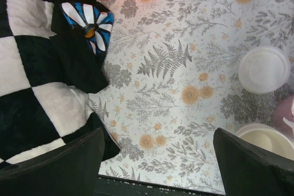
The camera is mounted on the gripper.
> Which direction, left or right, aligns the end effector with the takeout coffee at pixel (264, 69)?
right
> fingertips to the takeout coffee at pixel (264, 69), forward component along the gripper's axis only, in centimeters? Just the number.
22.4
